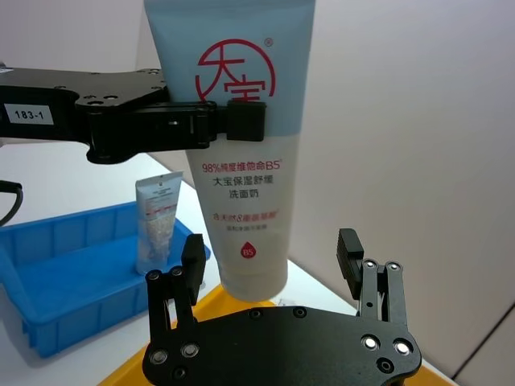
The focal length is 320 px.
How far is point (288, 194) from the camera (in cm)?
16.4
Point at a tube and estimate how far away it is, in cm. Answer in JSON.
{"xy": [156, 192], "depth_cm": 43.0}
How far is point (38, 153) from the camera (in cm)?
72.7
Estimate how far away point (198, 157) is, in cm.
15.0
